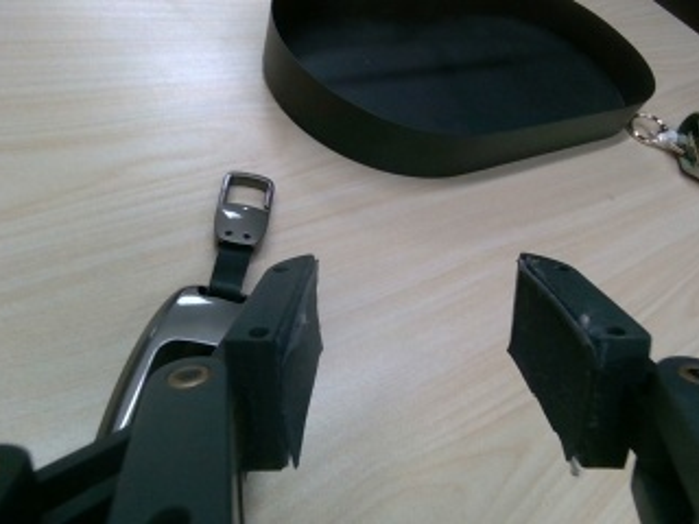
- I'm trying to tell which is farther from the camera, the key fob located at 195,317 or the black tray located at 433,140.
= black tray
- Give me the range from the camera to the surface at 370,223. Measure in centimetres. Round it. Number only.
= 22
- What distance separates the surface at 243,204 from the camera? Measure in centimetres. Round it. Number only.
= 20
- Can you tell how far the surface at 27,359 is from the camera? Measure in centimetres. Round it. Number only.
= 15
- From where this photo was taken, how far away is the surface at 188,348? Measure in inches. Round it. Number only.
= 5
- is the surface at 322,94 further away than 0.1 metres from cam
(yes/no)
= Yes
